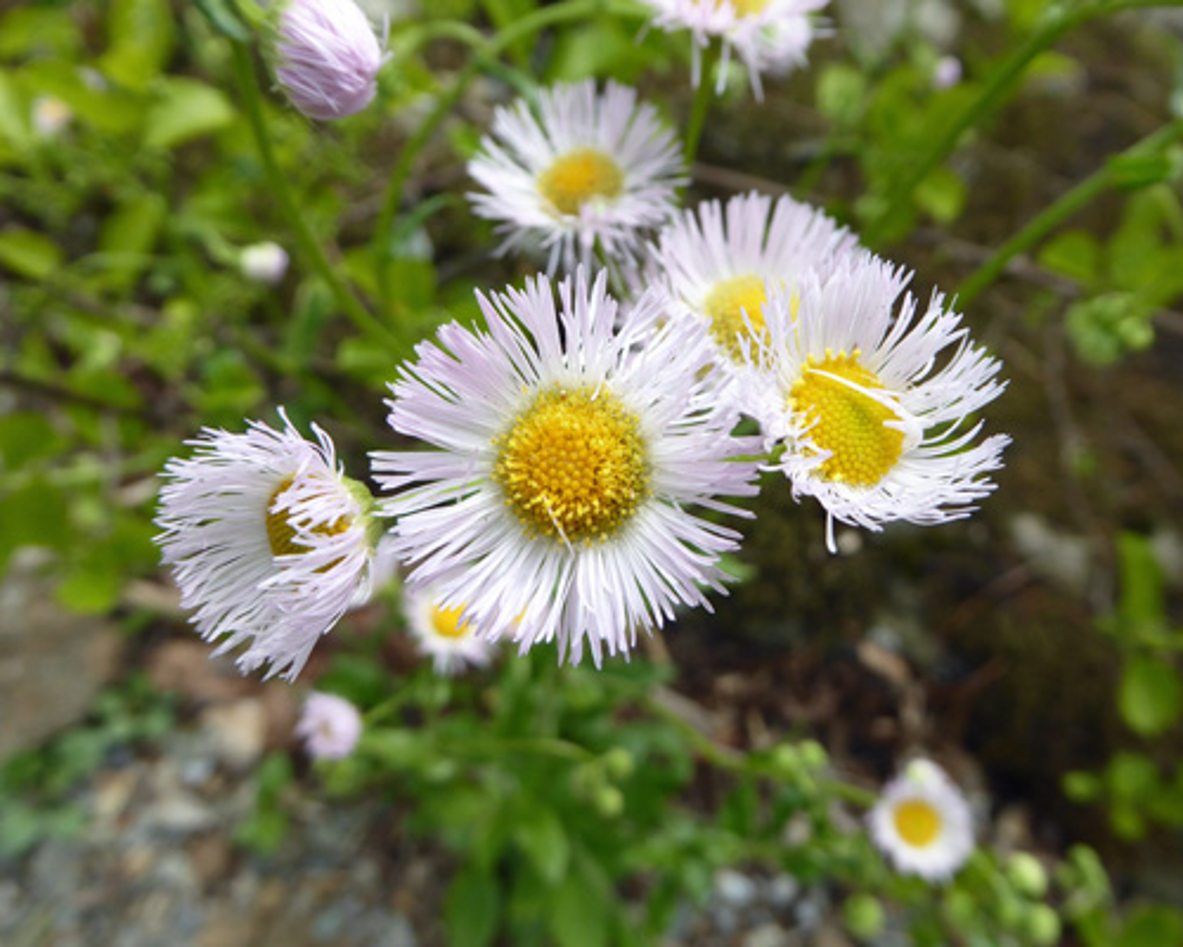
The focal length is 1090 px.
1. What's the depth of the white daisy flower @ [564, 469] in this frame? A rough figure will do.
~7 centimeters
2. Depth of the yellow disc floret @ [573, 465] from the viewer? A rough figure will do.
~7 centimeters
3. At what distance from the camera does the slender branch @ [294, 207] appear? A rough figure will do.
~8 centimeters
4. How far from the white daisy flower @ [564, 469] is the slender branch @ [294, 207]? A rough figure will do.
~3 centimeters
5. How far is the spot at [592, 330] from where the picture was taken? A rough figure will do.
~7 centimeters
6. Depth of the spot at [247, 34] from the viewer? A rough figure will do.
~7 centimeters
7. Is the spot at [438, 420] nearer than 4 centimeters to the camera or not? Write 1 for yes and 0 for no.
0
